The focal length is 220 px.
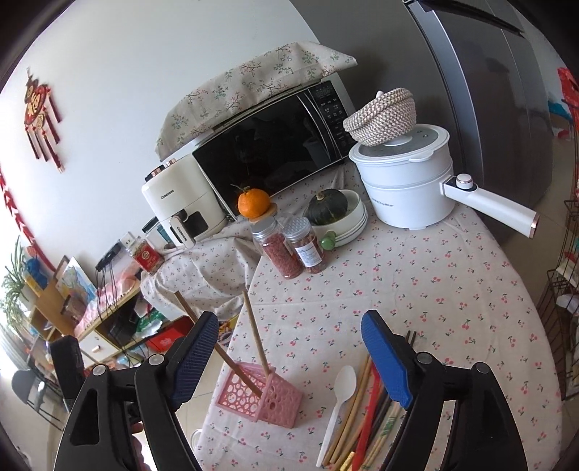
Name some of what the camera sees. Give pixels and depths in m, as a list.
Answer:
- white plastic spoon [338,395]: 0.269 m

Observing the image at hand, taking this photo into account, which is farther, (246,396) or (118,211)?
(118,211)

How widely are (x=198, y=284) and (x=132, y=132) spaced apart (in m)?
0.74

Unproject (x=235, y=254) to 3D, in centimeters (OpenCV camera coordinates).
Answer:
(-17.9, -0.2, 70.2)

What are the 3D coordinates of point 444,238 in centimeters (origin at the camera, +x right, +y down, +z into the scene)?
(31.1, -3.3, 37.6)

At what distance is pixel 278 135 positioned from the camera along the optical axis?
54.5cm

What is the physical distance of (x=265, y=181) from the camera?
612mm

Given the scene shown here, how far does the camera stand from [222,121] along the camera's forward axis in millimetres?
477

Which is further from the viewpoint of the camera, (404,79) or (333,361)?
(404,79)

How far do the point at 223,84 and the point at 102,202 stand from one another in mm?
855

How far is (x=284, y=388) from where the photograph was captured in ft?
0.87

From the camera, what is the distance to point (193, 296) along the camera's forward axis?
0.75m

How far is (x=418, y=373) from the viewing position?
0.217ft

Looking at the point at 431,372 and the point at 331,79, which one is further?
the point at 331,79

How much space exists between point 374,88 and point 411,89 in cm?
18.5

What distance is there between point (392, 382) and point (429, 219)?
1.401ft

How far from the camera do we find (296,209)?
69.9cm

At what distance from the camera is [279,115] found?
20.21 inches
